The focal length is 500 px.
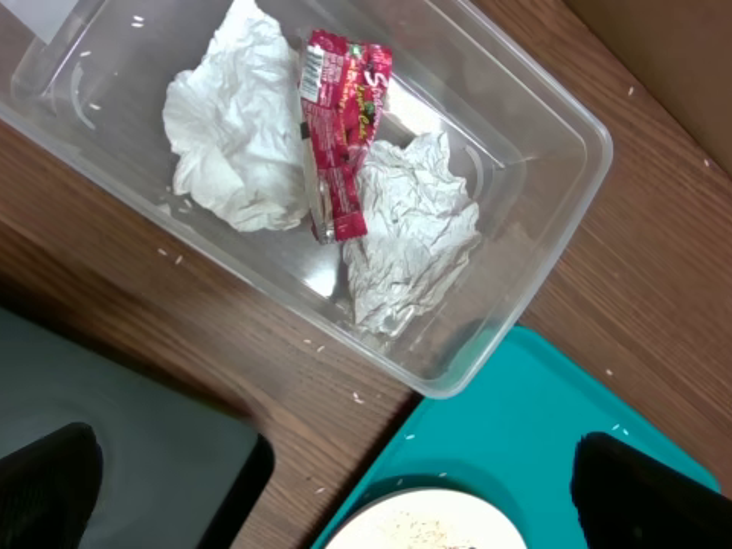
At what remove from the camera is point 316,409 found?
0.369 m

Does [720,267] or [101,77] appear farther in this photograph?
[720,267]

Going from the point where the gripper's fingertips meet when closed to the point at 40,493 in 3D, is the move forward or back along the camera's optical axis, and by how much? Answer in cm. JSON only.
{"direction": "back", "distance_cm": 2.1}

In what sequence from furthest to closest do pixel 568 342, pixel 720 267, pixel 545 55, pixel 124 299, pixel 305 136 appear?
1. pixel 720 267
2. pixel 568 342
3. pixel 545 55
4. pixel 124 299
5. pixel 305 136

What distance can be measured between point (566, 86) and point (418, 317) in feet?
0.707

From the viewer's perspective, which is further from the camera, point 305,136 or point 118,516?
point 118,516

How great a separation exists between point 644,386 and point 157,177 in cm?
43.0

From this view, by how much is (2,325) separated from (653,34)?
0.492m

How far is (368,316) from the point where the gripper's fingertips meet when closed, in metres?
0.232

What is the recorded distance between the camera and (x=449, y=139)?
364 mm

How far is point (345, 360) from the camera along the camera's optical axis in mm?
371

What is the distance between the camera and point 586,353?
0.423 m

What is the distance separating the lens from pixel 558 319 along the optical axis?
413 mm

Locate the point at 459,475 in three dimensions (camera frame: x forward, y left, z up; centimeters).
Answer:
(40.0, -7.5, -16.1)

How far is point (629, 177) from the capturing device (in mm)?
416

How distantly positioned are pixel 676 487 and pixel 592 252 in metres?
0.372

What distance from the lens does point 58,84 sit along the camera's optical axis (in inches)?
11.96

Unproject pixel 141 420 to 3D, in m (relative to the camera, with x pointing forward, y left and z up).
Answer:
(0.334, 0.156, -0.101)

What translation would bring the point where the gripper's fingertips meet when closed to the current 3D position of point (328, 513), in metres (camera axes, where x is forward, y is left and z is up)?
(0.285, 0.023, -0.150)

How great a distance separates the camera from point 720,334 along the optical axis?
455 mm

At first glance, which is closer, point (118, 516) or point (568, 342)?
point (118, 516)

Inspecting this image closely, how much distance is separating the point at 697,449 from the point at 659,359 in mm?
99

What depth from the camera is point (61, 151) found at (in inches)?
8.77

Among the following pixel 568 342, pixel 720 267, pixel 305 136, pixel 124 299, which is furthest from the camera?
pixel 720 267

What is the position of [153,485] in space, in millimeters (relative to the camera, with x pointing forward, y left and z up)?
(340, 151, -150)

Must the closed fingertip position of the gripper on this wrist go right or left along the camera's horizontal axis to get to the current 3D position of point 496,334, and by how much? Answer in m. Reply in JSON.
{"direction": "right", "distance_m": 0.079}

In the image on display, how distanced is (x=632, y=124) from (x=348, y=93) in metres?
0.244
